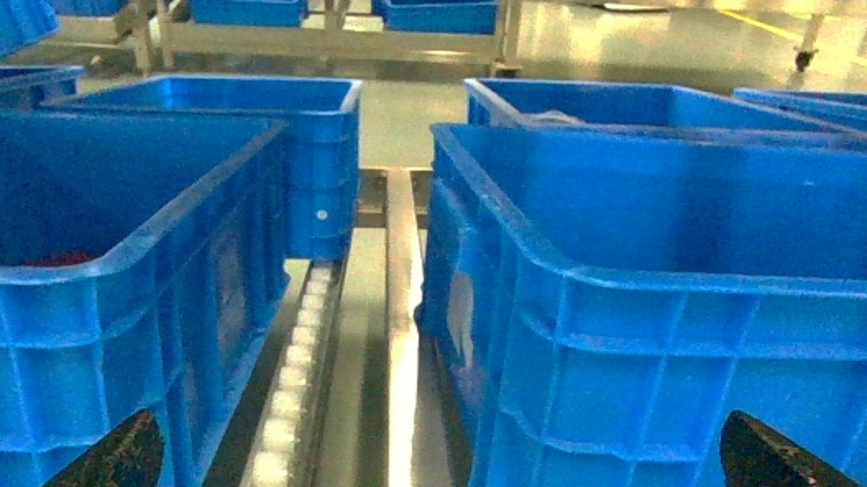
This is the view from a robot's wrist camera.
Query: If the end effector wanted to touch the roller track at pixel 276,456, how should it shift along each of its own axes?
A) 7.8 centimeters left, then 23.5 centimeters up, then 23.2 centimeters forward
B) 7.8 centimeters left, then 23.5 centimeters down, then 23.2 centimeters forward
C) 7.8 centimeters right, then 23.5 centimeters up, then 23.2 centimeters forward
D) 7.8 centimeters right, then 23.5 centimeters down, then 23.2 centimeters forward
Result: B)
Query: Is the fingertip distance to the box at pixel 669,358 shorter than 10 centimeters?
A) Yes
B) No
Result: B)
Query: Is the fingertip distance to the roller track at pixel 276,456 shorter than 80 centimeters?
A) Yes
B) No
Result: A)
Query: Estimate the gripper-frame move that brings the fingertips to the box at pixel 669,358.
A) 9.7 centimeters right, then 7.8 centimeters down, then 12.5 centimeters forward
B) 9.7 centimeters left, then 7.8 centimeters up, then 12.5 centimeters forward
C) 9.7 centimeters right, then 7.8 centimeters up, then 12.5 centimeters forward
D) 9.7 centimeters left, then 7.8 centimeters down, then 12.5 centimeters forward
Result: A)
